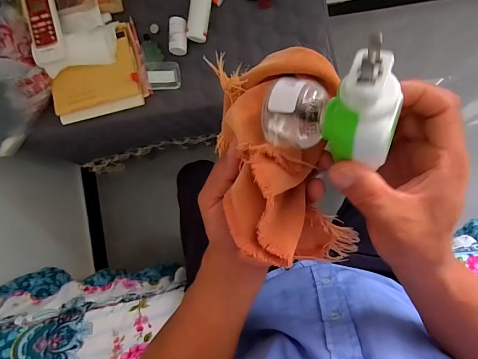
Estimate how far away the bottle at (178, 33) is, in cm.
61.1
